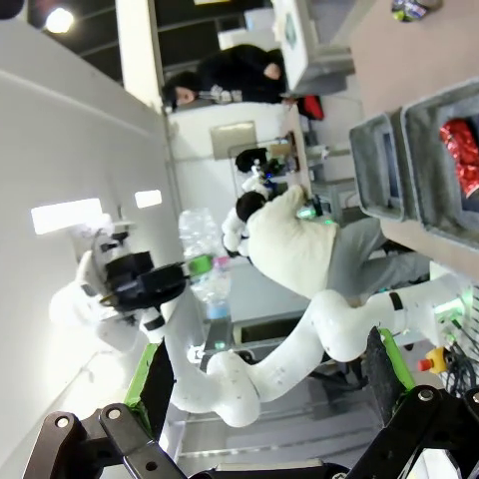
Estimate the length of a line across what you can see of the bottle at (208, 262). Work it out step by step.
Physical size ≈ 6.0 cm
Edges: (187, 267), (227, 258)
Size in the image = √((227 - 187)² + (267 - 258)²) = 41 px
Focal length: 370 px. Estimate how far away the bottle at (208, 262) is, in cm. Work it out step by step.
Distance from the camera = focal length · physical size / size in the image = 370 · 6.0 / 41 = 54.1 cm
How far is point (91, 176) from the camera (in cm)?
301.0
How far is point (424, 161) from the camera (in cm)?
57.7
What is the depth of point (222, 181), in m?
6.176
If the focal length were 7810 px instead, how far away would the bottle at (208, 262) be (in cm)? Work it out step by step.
Distance from the camera = focal length · physical size / size in the image = 7810 · 6.0 / 41 = 1142.9 cm
